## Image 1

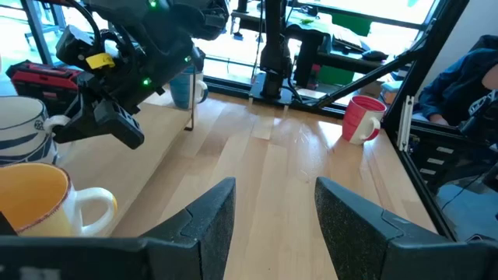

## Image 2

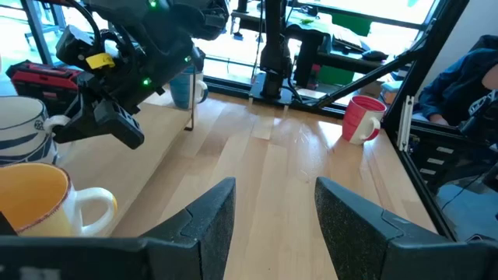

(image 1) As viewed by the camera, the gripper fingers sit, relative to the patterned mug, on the right.
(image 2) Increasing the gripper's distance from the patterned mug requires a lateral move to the right.
